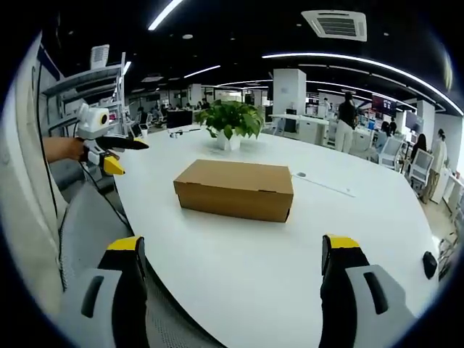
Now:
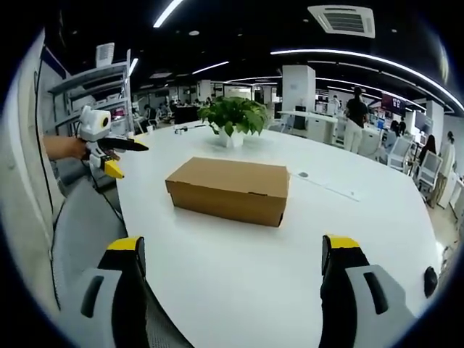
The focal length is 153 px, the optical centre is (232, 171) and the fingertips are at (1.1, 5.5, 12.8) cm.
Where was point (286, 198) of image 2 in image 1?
[292, 194]
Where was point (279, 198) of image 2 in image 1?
[287, 194]
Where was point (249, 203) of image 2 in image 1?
[257, 201]
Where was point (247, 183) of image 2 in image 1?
[254, 181]
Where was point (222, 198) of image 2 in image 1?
[232, 197]
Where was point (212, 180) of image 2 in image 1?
[221, 180]
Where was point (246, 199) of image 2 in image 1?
[254, 197]
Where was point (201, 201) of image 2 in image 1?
[210, 201]
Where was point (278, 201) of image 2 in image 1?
[285, 197]
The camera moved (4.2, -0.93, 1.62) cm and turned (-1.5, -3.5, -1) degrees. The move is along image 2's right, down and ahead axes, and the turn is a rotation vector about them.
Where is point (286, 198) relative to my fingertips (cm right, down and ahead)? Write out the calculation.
In image 1: (292, 194)
Lens distortion: too large to triangulate
Depth by eye ≈ 29.1 cm
Right of the camera ≈ 10.7 cm
Down from the camera ≈ 5.4 cm
Offset = (right, down, depth) - fingertips = (10.7, 5.4, 29.1) - (1.1, 5.5, 12.8) = (9.6, -0.1, 16.3) cm
Is that point where the fingertips would close? no
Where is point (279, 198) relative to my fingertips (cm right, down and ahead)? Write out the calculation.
In image 1: (287, 194)
Lens distortion: small
With the camera's turn undone = (287, 194) rotated by (1.5, 3.5, 1) degrees = (297, 191)
Shift in x = 297 - 279 = 18 px
Pixels from centre = 297 - 232 = 65 px
Depth = (focal length × move right - pixels from centre × move ahead) / shift = (153 × 4.2 - 65 × 1.62) / 18 = (642.6 - 105.3) / 18 = 537.3 / 18 = 29.8 cm
Right of the camera ≈ 9.5 cm
Down from the camera ≈ 5.5 cm
Offset = (right, down, depth) - fingertips = (9.5, 5.5, 29.8) - (1.1, 5.5, 12.8) = (8.4, 0.0, 17.0) cm
Is that point where the fingertips would close? no
